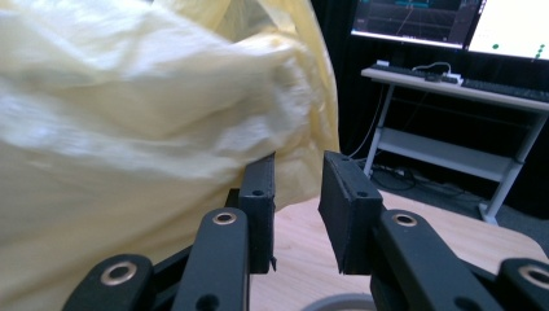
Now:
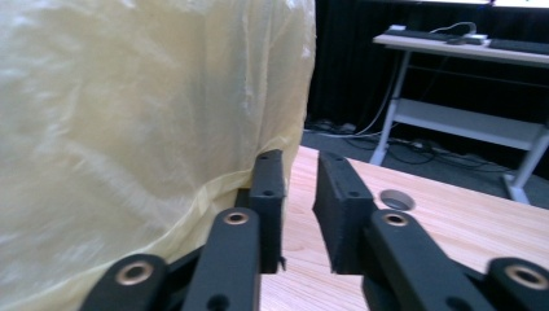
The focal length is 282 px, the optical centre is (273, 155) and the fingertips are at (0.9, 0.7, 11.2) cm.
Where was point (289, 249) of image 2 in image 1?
[278, 248]
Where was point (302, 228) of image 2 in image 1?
[289, 230]
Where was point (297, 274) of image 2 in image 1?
[286, 276]
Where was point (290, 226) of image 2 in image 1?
[279, 228]
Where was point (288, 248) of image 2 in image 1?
[277, 247]
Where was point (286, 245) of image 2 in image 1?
[277, 245]
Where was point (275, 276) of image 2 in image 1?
[265, 277]
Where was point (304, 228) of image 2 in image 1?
[292, 230]
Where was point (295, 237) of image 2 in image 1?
[284, 239]
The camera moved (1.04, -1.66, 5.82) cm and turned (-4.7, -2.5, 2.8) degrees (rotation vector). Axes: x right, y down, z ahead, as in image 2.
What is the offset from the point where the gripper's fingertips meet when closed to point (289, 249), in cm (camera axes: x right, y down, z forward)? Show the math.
Match in image 1: (278, 248)
Lens distortion: small
With the camera's turn undone = (278, 248) rotated by (4.7, 2.5, -2.8) degrees = (294, 222)
Parallax in y = 222 - 249 = -27 px
Pixels from centre = 222 - 155 = 67 px
Depth = (focal length · move down - pixels from centre · move ahead) / parallax = (282 · (-1.66) - 67 · 5.82) / (-27) = (-468.12 - 389.94) / (-27) = -858.06 / (-27) = 31.8 cm
Right of the camera = (x - centre x) · depth / focal length = (289 - 273) · 31.8 / 282 = 1.8 cm
Down from the camera = (y - centre y) · depth / focal length = (249 - 155) · 31.8 / 282 = 10.6 cm
Offset = (right, down, depth) - fingertips = (1.8, 10.6, 31.8) - (0.9, 0.7, 11.2) = (0.9, 9.9, 20.6) cm
Is that point where the fingertips would close? no
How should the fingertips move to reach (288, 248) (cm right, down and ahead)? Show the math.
Match in image 1: (277, 247)
Lens distortion: small
With the camera's turn undone = (277, 247) rotated by (4.7, 2.5, -2.8) degrees = (293, 222)
Parallax in y = 222 - 248 = -26 px
Pixels from centre = 222 - 155 = 67 px
Depth = (focal length · move down - pixels from centre · move ahead) / parallax = (282 · (-1.66) - 67 · 5.82) / (-26) = (-468.12 - 389.94) / (-26) = -858.06 / (-26) = 33.0 cm
Right of the camera = (x - centre x) · depth / focal length = (288 - 273) · 33.0 / 282 = 1.8 cm
Down from the camera = (y - centre y) · depth / focal length = (248 - 155) · 33.0 / 282 = 10.9 cm
Offset = (right, down, depth) - fingertips = (1.8, 10.9, 33.0) - (0.9, 0.7, 11.2) = (0.9, 10.2, 21.8) cm
Is that point where the fingertips would close? no
